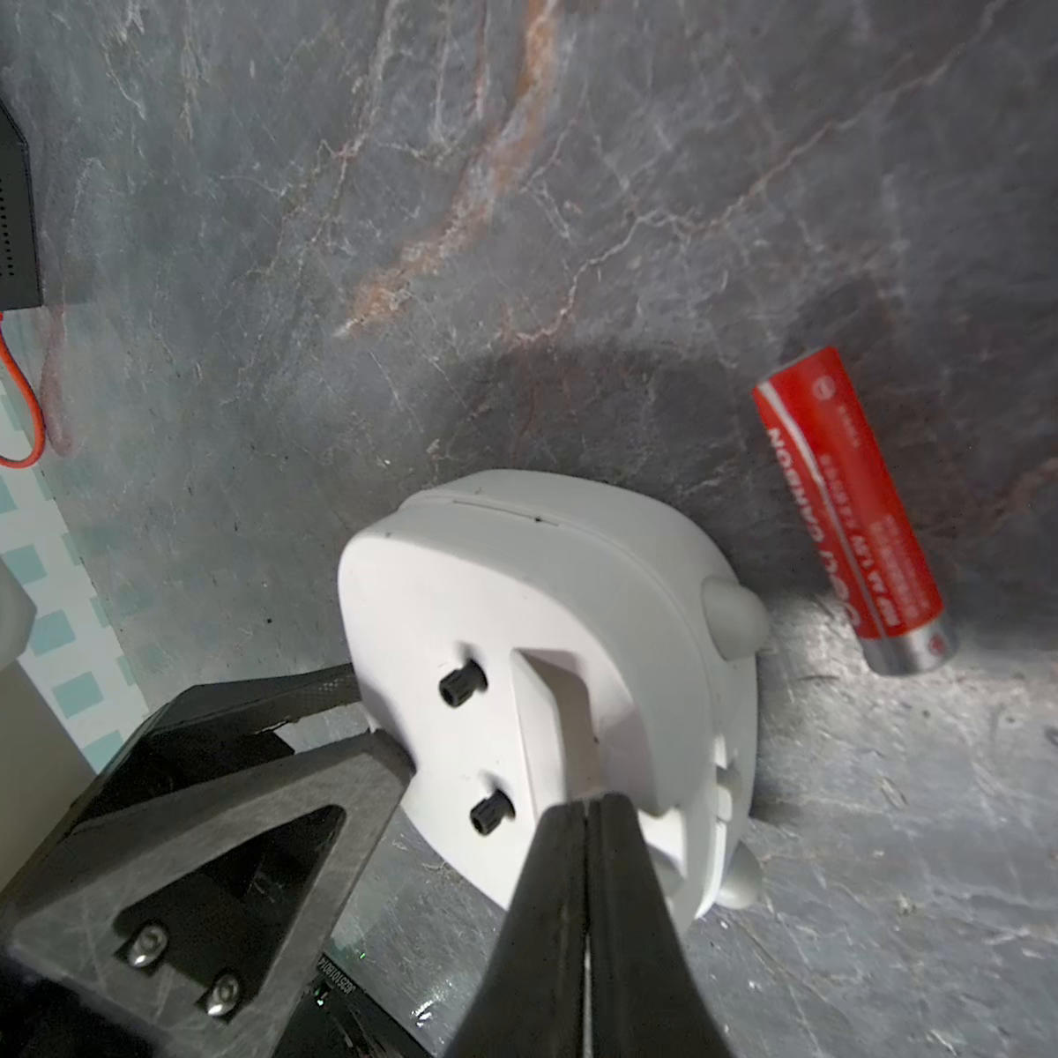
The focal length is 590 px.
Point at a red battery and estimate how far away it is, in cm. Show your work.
Position in the image: (808, 402)
Opposite edges: (790, 365), (920, 672)
Span in the image = sqrt((920 - 790)^2 + (672 - 365)^2) = 333 px
Physical span ≈ 4.7 cm
Depth = focal length * physical span / span in the image = 590 * 4.7 / 333 = 8.3 cm
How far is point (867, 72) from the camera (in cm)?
8.0
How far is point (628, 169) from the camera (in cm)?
10.4
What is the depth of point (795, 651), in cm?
11.6
